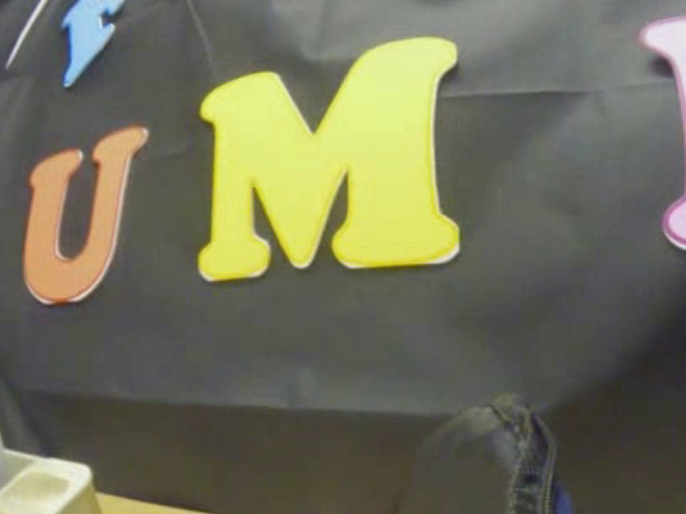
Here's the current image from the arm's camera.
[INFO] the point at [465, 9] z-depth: 24.9 inches
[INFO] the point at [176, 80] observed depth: 31.9 inches
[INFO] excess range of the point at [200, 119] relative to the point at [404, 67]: 4.9 inches
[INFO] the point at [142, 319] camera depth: 30.8 inches
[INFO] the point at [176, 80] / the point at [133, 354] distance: 18.1 inches
